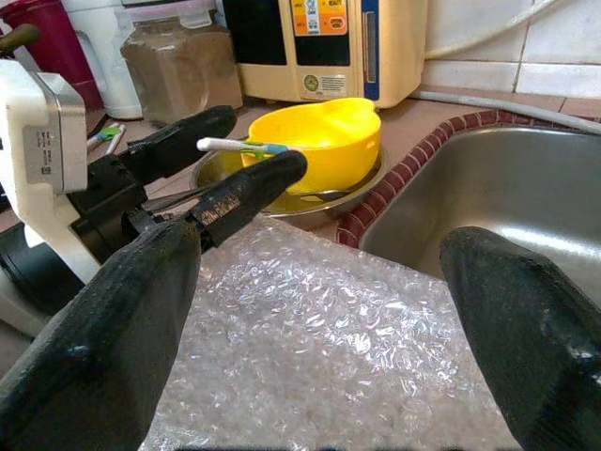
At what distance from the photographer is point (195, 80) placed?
454mm

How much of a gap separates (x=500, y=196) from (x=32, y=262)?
18.19 inches

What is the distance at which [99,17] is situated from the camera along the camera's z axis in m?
0.484

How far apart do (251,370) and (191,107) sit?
382mm

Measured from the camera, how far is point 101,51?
1.663 feet

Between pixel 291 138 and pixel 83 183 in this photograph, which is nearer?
pixel 83 183

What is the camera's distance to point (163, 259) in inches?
3.03

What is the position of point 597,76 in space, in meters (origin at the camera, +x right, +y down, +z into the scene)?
(0.334, -0.162, 0.425)

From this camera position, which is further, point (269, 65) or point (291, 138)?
point (269, 65)

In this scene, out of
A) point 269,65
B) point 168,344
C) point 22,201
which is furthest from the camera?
point 269,65

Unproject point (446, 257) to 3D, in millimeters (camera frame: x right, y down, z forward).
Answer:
(38, 10, 100)

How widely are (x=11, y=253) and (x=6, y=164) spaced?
4.2 centimetres

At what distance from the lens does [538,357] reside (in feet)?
0.210

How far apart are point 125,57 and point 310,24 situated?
23.5 cm

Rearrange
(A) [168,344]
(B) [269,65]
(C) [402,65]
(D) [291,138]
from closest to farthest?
1. (A) [168,344]
2. (D) [291,138]
3. (C) [402,65]
4. (B) [269,65]

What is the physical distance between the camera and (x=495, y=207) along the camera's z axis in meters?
0.460

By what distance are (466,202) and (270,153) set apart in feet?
1.026

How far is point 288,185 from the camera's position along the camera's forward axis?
0.194 m

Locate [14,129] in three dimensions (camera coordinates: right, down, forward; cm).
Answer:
(-9.2, -2.9, 12.1)

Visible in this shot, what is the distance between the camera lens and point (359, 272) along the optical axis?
179 mm

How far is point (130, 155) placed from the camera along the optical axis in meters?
0.222

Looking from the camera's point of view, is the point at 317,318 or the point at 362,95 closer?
the point at 317,318

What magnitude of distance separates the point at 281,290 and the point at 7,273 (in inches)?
4.43
